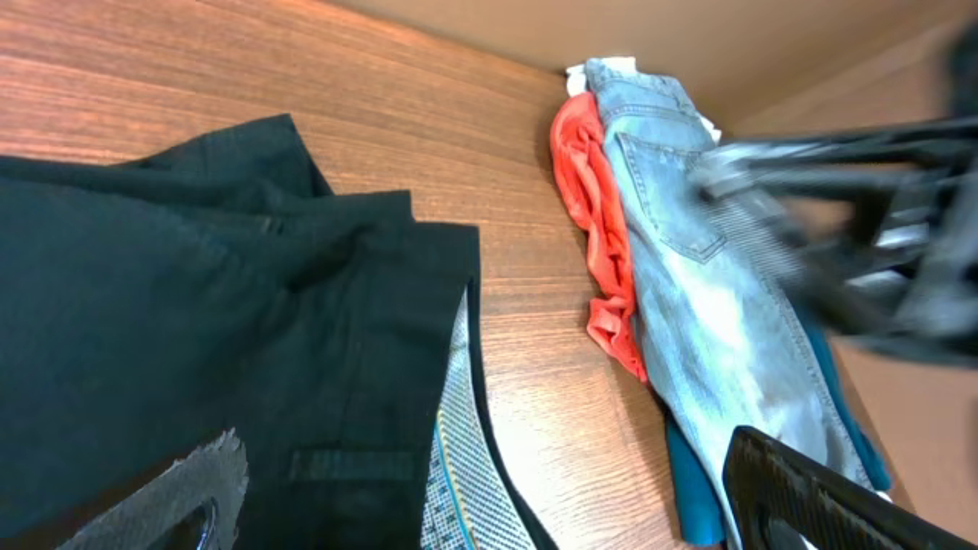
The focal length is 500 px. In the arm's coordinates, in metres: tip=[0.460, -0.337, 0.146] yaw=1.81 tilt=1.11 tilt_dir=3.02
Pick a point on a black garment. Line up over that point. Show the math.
Black garment: pixel (225, 300)
Spot straight below the gripper: (273, 510)
Offset right in the picture ≈ -0.040 m
Offset up in the picture ≈ 0.083 m
Picture right, in the arm's axes = (cos(yaw), sin(yaw)) = (cos(1.81), sin(1.81)) = (-0.237, 0.972)
Picture up, in the arm's axes = (-sin(yaw), cos(yaw)) = (-0.972, -0.237)
Move = offset right × picture right + offset up × picture up = -0.040 × (-0.237, 0.972) + 0.083 × (-0.972, -0.237) = (-0.071, -0.059) m
Target = tip + move = (0.460, -0.337) + (-0.071, -0.059) = (0.389, -0.396) m
Distance to move = √((-0.071)² + (-0.059)²) = 0.092 m
Lined up before the move (within 0.02 m)? 0.092 ≥ 0.02, so no
